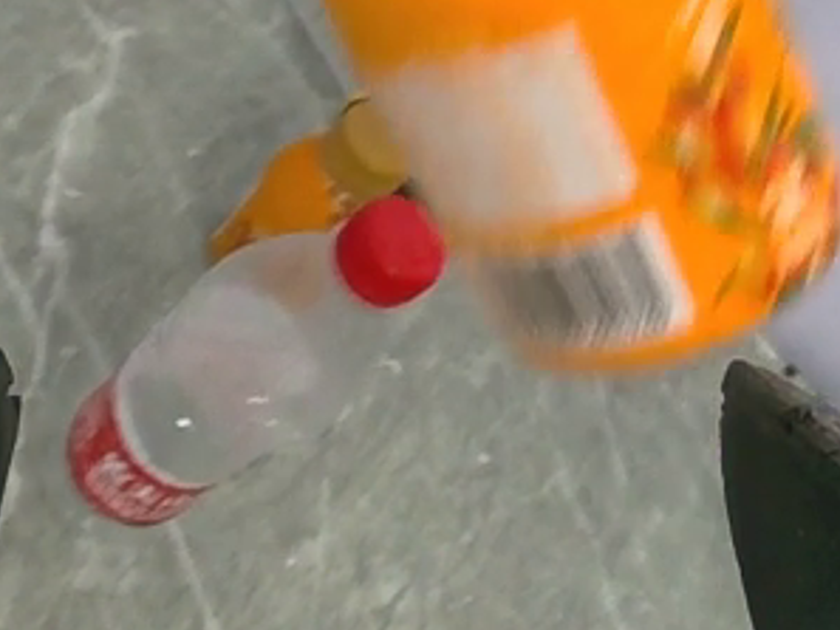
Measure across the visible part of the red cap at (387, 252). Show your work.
Actual span: about 3.1 cm
Endpoints: (359, 209), (417, 296)
Span in the image = sqrt((417 - 359)^2 + (296 - 209)^2) = 105 px
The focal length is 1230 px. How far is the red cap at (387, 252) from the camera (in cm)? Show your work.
Depth = focal length * actual span / span in the image = 1230 * 3.1 / 105 = 36.3 cm
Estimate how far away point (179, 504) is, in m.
0.457
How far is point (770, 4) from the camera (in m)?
0.168
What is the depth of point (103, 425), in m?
0.443
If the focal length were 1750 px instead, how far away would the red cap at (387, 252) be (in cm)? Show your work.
Depth = focal length * actual span / span in the image = 1750 * 3.1 / 105 = 51.7 cm
